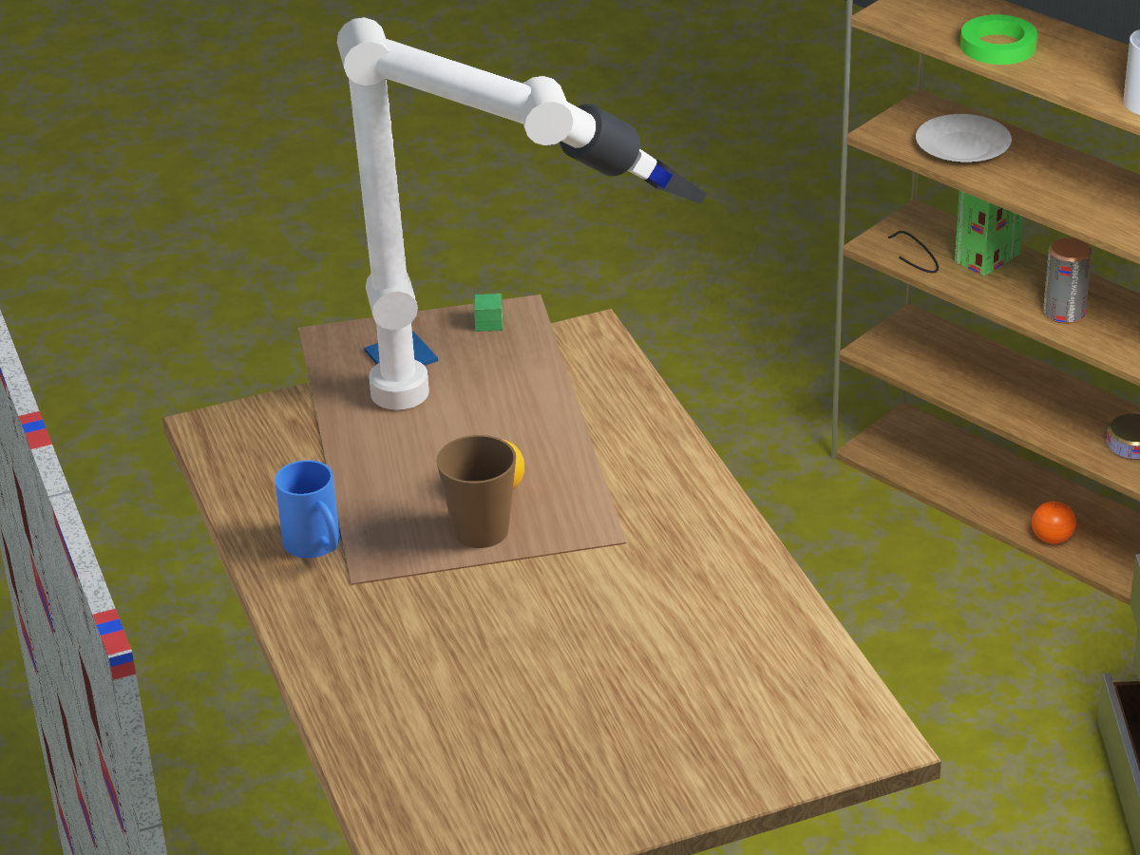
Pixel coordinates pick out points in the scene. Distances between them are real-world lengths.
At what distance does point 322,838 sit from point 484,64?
2.360 meters

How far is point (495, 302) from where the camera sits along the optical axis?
332.6cm

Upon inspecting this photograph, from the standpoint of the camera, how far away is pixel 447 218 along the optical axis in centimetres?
527.6

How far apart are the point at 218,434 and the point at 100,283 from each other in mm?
2027

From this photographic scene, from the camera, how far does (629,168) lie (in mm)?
3005

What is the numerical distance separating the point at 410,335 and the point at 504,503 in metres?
0.312

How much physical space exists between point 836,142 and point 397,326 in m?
2.499

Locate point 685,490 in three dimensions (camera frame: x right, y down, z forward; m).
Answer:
(0.134, 0.073, 3.062)

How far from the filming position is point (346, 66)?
9.581 ft

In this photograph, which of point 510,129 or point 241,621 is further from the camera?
point 510,129

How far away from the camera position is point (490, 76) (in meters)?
2.909

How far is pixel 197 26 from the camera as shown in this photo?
597.4 centimetres

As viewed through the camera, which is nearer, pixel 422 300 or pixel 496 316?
pixel 496 316

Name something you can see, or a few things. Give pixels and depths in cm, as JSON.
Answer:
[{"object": "block", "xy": [488, 312], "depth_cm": 331.8}]

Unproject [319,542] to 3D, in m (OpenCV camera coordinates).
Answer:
(-0.282, 0.130, 2.972)

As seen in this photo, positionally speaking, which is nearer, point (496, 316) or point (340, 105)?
point (496, 316)

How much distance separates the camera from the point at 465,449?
2.988 m

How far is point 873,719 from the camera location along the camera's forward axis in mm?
2741
